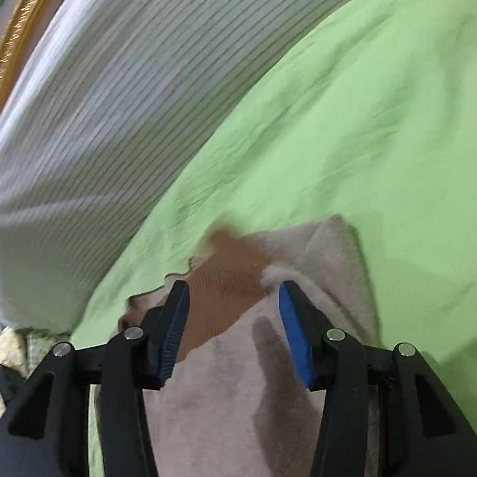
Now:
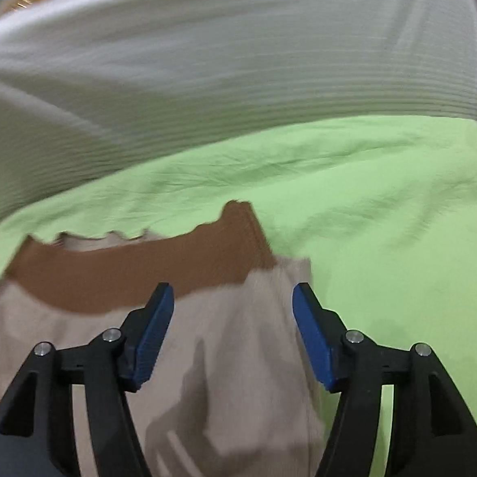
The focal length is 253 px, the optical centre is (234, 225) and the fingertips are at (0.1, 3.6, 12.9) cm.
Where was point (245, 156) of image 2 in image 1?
[236, 138]
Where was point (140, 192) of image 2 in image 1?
[171, 227]
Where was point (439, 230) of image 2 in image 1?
[475, 92]
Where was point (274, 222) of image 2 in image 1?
[294, 189]
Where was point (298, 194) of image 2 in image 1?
[305, 143]
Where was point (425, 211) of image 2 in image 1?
[448, 78]
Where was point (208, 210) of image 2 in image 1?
[233, 210]
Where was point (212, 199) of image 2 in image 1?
[232, 197]
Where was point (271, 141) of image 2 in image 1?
[250, 107]
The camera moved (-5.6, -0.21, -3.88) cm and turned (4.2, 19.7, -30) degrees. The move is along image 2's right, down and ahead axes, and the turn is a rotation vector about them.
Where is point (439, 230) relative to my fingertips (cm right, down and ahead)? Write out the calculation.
Match in image 1: (475, 92)
Lens distortion: too large to triangulate
Depth ≈ 19.5 cm
Right of the camera ≈ 21.0 cm
Down from the camera ≈ 0.4 cm
Offset = (right, down, depth) − fingertips = (21.0, 0.4, 19.5) − (0.1, 3.6, 12.9) = (20.9, -3.2, 6.6) cm
Between the fingers? no
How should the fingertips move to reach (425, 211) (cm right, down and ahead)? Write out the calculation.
Match in image 1: (448, 78)
Lens distortion: too large to triangulate
Depth ≈ 21.1 cm
Right of the camera ≈ 20.2 cm
Down from the camera ≈ -1.5 cm
Offset = (right, down, depth) − fingertips = (20.2, -1.5, 21.1) − (0.1, 3.6, 12.9) = (20.1, -5.1, 8.2) cm
Between the fingers? no
